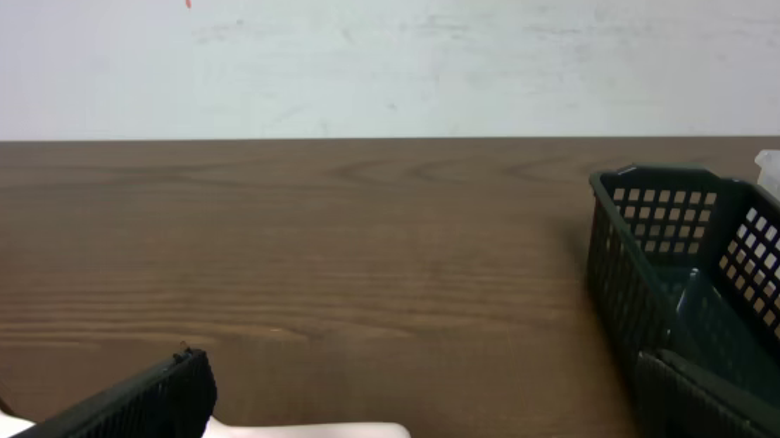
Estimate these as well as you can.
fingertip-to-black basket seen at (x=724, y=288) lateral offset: 9.3 in to the right
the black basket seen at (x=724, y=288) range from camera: 13.9 in
